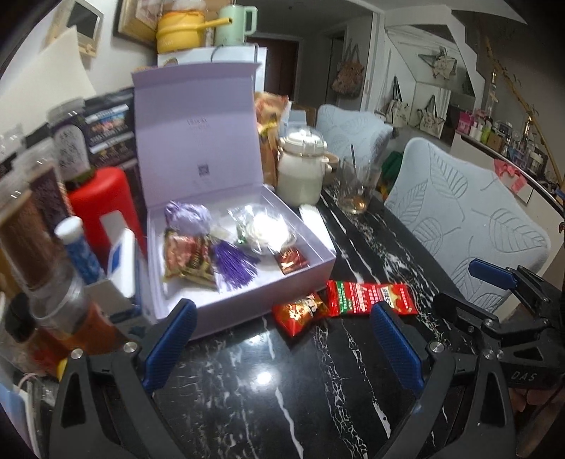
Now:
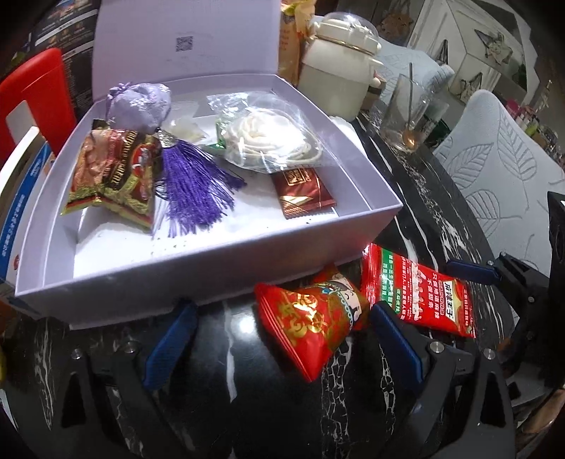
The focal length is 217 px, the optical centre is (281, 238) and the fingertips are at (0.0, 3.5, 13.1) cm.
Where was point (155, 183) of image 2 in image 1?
[212, 264]
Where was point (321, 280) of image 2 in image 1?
[300, 298]
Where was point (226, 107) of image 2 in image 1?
[240, 216]
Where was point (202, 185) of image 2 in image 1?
[238, 263]
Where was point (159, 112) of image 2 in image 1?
[207, 224]
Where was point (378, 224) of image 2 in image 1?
[328, 268]
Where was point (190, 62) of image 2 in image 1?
[209, 182]
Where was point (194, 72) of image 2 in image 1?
[212, 189]
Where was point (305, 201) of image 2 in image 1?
[292, 264]
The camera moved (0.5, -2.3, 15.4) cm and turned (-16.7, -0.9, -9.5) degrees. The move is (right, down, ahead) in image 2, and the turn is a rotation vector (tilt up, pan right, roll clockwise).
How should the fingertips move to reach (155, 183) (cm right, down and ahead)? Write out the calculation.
In image 1: (212, 264)
Lens distortion: too large to triangulate
Depth by eye: about 14.4 cm
Right of the camera: about -9.8 cm
Down from the camera: about -4.3 cm
From the fingertips = (right, down, depth) - fingertips = (-9.8, -4.3, 14.4) - (0.0, 3.5, 13.1) = (-9.8, -7.8, 1.3) cm
Would the fingertips close on that exact spot? no
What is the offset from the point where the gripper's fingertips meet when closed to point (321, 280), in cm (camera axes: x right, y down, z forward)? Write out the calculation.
In image 1: (300, 298)
Lens distortion: too large to triangulate
Depth by eye: about 12.7 cm
Right of the camera = (x - centre x) * depth / focal length = (321 - 281) * 12.7 / 217 = 2.3 cm
Down from the camera = (y - centre y) * depth / focal length = (280 - 238) * 12.7 / 217 = 2.5 cm
From the fingertips = (right, down, depth) - fingertips = (2.3, 2.5, 12.7) - (0.0, 3.5, 13.1) = (2.3, -1.0, -0.4) cm
Would the fingertips close on that exact spot? maybe
